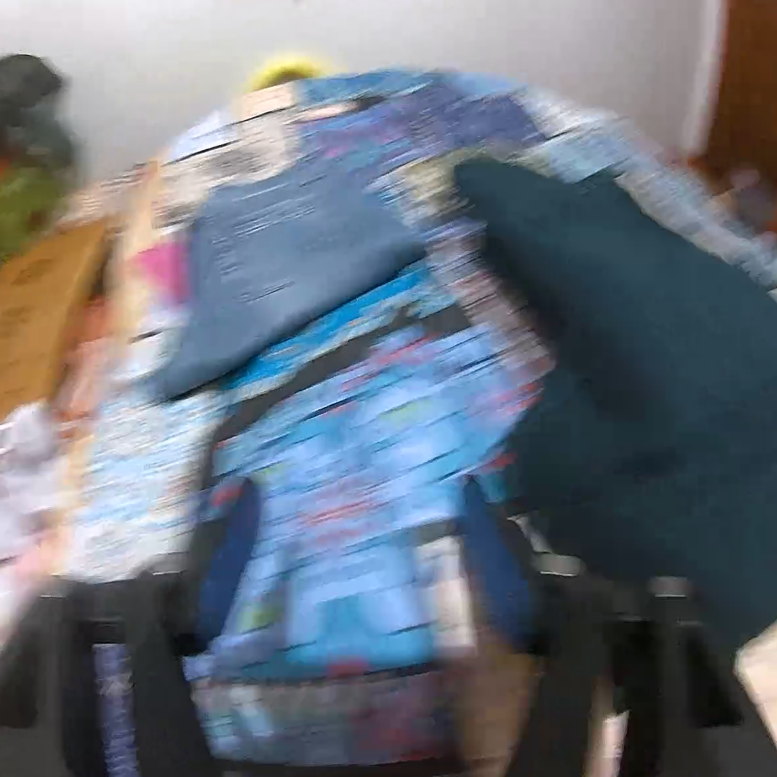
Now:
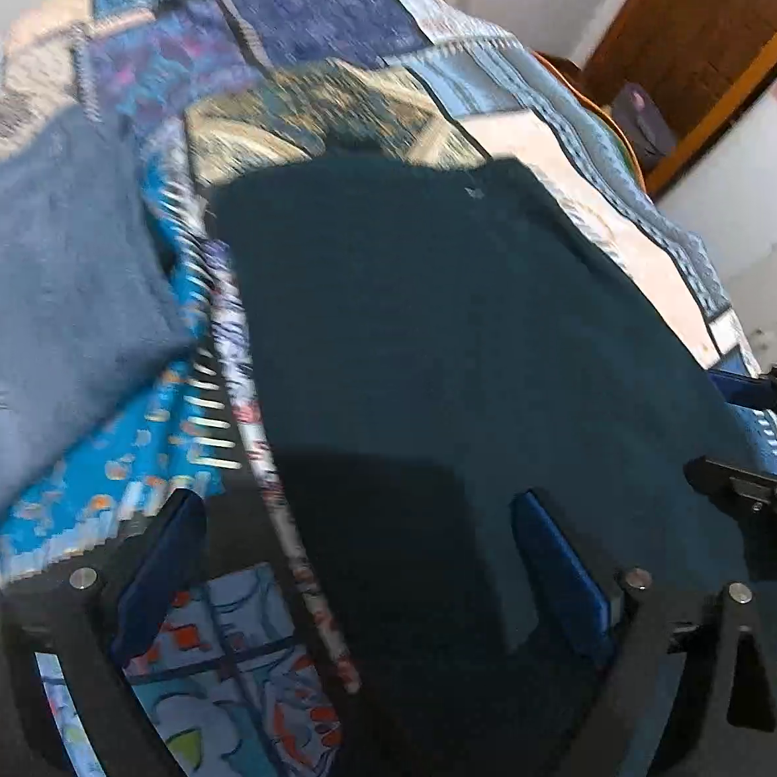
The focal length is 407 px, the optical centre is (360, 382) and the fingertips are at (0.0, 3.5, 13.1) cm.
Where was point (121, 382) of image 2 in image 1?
[380, 268]
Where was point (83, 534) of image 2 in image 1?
[339, 339]
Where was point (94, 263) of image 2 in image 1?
[360, 218]
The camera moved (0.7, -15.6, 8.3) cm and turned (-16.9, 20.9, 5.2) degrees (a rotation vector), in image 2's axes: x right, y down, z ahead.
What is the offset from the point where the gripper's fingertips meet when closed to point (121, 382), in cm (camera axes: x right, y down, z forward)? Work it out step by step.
Same point in image 1: (380, 268)
Lens distortion: large, but it has little effect on this depth
With the camera's turn undone = (380, 268) rotated by (16.9, -20.9, -5.2) degrees = (198, 115)
Parallax in y = 115 - 382 = -267 px
Pixels from centre = 115 - 382 = -267 px
Depth = (focal length * move down - pixels from centre * move ahead) / parallax = (407 * (-15.6) - (-267) * 8.3) / (-267) = (-6349.2 - (-2216.1)) / (-267) = -4133.1 / (-267) = 15.5 cm
Right of the camera ≈ -10.4 cm
Down from the camera ≈ 0.0 cm
Offset = (right, down, depth) - fingertips = (-10.4, 0.0, 15.5) - (0.0, 3.5, 13.1) = (-10.4, -3.5, 2.4) cm
If I closed now, would that point be between the fingertips? no
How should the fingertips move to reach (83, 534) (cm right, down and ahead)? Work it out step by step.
Same point in image 1: (339, 339)
Lens distortion: too large to triangulate
Depth by eye ≈ 13.9 cm
Right of the camera ≈ -12.2 cm
Down from the camera ≈ 6.7 cm
Offset = (right, down, depth) - fingertips = (-12.2, 6.7, 13.9) - (0.0, 3.5, 13.1) = (-12.2, 3.2, 0.8) cm
If I closed now, would that point be between the fingertips? no
